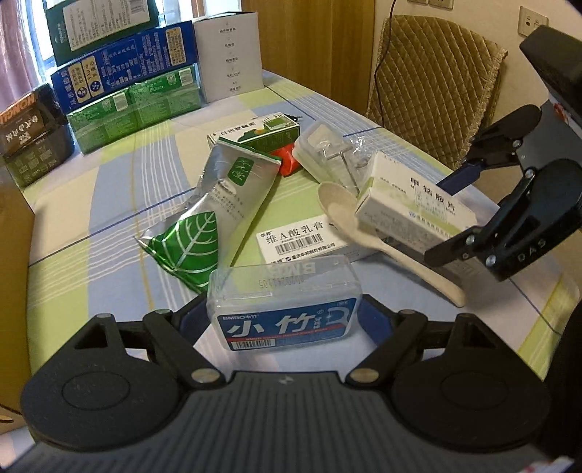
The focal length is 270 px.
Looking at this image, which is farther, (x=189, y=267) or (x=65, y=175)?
(x=65, y=175)

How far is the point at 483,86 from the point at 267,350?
2.442ft

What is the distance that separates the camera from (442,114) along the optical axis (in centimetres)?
63.3

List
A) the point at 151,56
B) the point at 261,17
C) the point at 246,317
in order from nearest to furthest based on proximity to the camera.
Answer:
the point at 246,317 → the point at 151,56 → the point at 261,17

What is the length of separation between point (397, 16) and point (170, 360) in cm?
96.3

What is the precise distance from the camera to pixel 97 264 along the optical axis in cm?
23.7

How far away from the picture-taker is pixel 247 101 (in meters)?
0.49

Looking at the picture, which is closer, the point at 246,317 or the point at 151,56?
the point at 246,317

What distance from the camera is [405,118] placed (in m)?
0.76

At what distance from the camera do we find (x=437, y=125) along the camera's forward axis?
665 mm

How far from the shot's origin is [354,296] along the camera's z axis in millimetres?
132

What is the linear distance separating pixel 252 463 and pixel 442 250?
0.607 feet

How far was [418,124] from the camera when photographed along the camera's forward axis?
723 mm

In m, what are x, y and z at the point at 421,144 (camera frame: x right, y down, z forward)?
(0.425, -0.272, 0.747)

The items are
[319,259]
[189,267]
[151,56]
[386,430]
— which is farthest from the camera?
[151,56]

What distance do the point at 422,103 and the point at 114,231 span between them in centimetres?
82.7

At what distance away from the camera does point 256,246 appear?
0.808 ft

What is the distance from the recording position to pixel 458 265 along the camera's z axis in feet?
0.64

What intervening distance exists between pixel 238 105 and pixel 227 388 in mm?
512

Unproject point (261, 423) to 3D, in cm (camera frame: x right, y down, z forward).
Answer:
(-0.5, 3.9, 4.5)

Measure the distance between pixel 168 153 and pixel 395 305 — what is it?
1.191 feet

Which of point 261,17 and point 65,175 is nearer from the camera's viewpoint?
point 65,175

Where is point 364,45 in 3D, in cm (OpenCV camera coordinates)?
(28.2, -66.7, 77.7)
